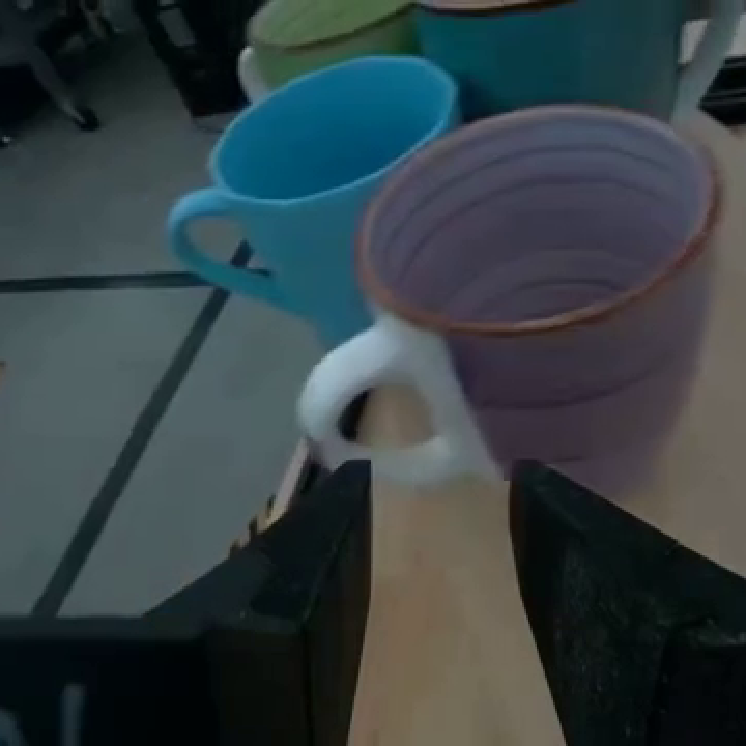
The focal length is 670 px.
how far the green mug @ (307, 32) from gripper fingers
It's 23.3 cm.
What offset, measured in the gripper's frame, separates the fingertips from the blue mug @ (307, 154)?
Approximately 4.4 cm left, 4.9 cm up and 17.9 cm forward.
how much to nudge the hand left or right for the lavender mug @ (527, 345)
1.7 cm right to line up with the lavender mug @ (527, 345).
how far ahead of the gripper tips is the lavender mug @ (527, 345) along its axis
3.4 cm in the pointing direction.
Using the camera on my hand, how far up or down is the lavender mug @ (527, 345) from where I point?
Should be 1.5 cm up.
